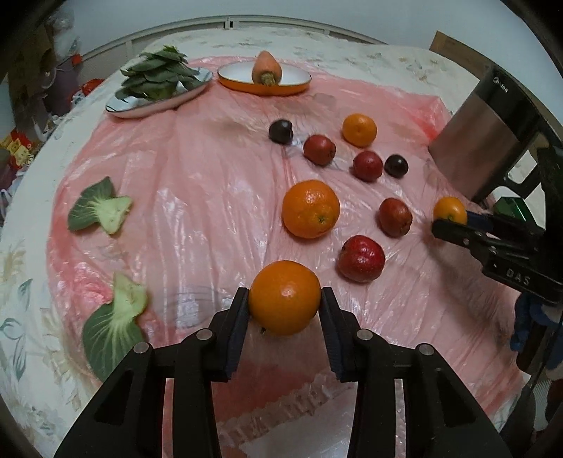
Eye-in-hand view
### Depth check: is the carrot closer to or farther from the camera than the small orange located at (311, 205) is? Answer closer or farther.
farther

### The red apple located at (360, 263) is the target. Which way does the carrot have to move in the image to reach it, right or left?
right

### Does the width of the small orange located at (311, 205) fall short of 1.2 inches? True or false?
false

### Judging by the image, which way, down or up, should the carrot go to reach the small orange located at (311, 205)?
down

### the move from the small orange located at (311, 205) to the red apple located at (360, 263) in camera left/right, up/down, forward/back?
1.3 inches to the right, 1.6 inches down, 0.3 inches back

